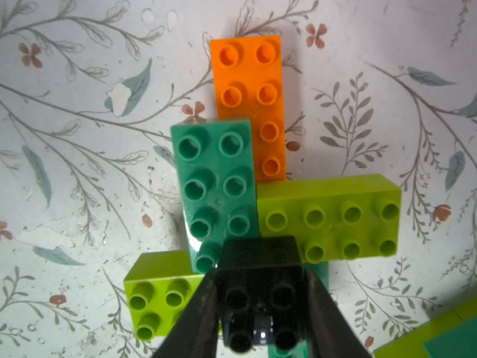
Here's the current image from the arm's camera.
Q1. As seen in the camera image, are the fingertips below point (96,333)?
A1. no

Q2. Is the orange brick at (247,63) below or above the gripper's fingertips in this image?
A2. above

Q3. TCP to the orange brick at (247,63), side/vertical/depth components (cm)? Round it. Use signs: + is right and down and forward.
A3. -1, -8, +4

